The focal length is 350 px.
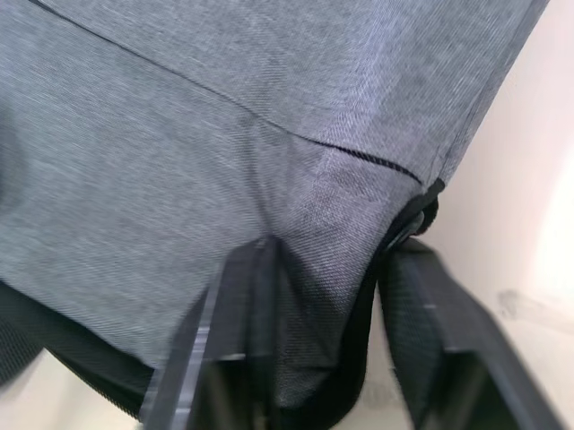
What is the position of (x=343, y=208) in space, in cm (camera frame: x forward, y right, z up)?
(8.3, 1.3, 0.1)

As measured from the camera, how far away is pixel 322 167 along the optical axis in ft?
0.283

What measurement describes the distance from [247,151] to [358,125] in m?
0.033

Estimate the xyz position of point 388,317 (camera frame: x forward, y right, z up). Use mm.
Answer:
(79, 23, -23)

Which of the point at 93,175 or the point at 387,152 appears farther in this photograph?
the point at 93,175

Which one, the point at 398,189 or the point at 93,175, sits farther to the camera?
the point at 93,175

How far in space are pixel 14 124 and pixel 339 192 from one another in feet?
0.340

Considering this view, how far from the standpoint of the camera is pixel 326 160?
0.086 metres

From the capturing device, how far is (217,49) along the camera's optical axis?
101mm

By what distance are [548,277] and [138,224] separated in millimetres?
136

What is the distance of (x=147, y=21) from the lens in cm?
10.4

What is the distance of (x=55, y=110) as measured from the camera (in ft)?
0.356

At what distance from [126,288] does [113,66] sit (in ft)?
0.220

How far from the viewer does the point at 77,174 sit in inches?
4.18

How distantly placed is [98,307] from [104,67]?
72 mm

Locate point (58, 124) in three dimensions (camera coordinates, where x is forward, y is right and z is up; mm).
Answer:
(108, -71, 27)

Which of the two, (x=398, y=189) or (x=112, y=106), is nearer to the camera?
(x=398, y=189)

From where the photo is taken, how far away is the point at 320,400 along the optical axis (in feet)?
0.297

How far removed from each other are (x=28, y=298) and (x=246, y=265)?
0.076m

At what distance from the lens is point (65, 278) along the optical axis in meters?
0.104

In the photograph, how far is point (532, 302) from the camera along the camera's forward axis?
12.1 cm
